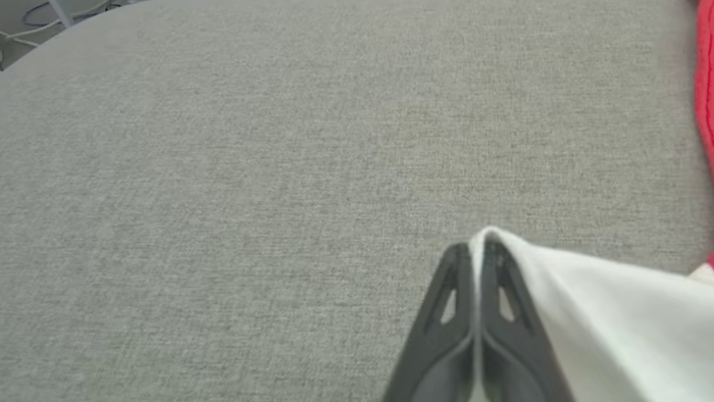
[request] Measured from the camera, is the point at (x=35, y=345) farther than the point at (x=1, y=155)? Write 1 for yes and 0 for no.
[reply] 0
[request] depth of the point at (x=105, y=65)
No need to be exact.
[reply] 33 centimeters.
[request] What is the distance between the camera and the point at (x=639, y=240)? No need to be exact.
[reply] 16 centimeters.
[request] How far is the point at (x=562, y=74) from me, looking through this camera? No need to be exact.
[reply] 23 centimeters.
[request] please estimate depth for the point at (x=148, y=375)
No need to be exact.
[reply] 16 centimeters.
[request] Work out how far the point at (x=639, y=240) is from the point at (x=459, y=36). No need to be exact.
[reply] 17 centimeters.
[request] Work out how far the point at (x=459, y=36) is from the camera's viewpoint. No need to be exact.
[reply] 28 centimeters.
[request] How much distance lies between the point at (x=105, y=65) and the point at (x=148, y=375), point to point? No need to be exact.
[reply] 23 centimeters.
